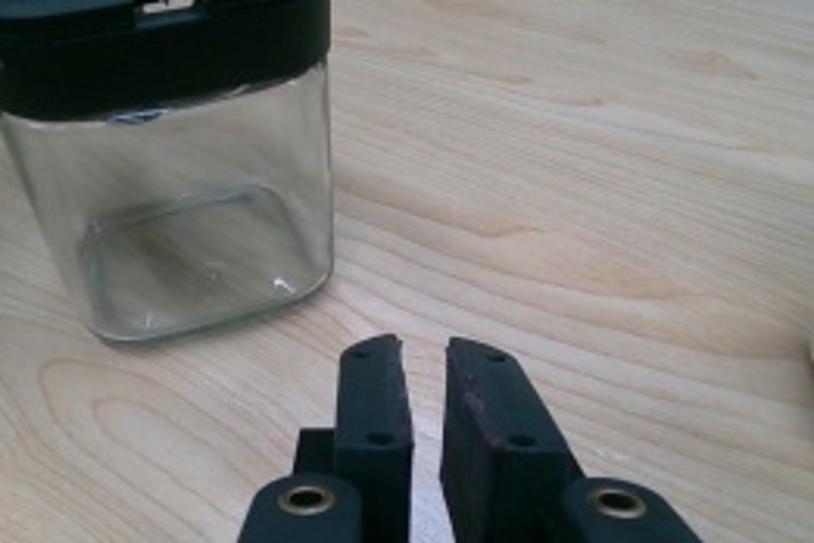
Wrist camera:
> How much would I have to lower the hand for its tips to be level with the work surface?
43 mm
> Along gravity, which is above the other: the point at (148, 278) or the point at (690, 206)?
the point at (148, 278)
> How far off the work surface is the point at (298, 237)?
26 mm
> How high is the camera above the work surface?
131 mm
